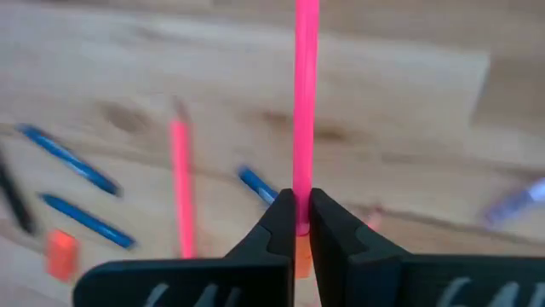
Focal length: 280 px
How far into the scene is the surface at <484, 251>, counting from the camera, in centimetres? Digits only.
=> 15.3
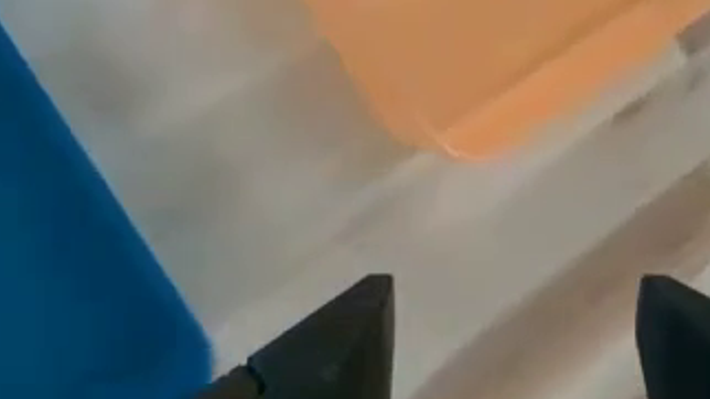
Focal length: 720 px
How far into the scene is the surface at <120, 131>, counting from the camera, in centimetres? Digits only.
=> 27.1
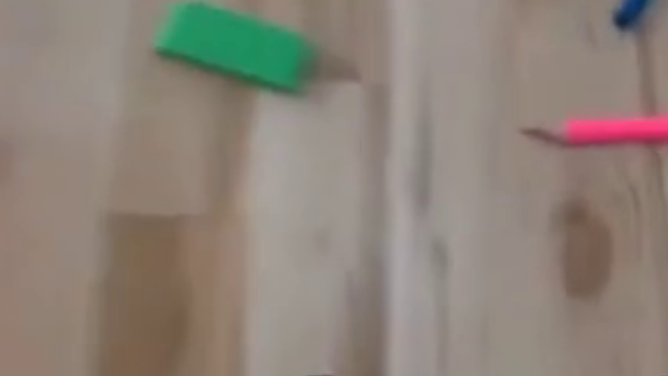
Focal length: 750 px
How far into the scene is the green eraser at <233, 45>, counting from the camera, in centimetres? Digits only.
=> 26.4
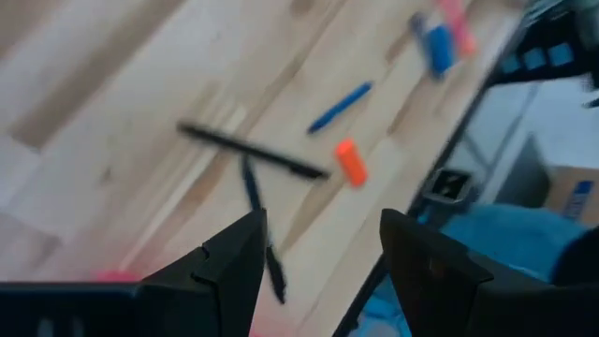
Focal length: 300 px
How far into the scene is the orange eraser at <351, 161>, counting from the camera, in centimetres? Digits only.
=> 31.1
